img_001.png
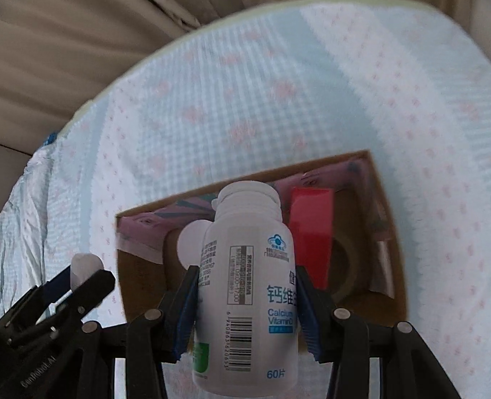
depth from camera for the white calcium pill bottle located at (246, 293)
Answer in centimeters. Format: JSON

{"result_cm": 8.8}

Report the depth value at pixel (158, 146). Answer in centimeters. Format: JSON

{"result_cm": 38.6}

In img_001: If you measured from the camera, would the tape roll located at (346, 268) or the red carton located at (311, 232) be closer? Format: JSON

{"result": "red carton"}

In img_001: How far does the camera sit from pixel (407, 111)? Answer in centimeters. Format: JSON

{"result_cm": 25.0}

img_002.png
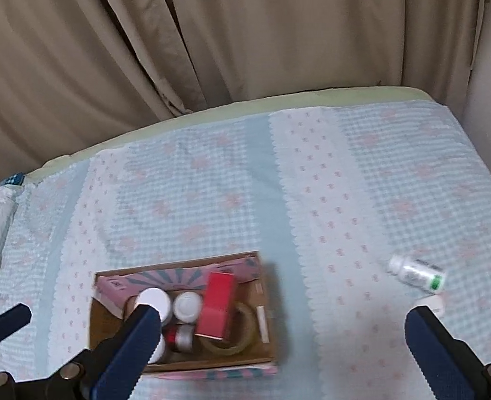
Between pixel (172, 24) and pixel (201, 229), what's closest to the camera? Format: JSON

{"result": "pixel (201, 229)"}

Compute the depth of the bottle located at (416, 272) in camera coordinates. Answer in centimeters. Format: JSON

{"result_cm": 40.1}

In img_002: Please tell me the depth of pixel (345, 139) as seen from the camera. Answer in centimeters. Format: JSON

{"result_cm": 65.4}

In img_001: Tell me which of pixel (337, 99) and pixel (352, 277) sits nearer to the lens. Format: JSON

{"result": "pixel (352, 277)"}

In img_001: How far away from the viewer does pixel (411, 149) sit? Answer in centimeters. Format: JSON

{"result_cm": 23.9}

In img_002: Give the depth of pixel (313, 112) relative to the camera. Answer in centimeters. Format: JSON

{"result_cm": 73.3}

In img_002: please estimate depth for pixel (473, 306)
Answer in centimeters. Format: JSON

{"result_cm": 36.3}

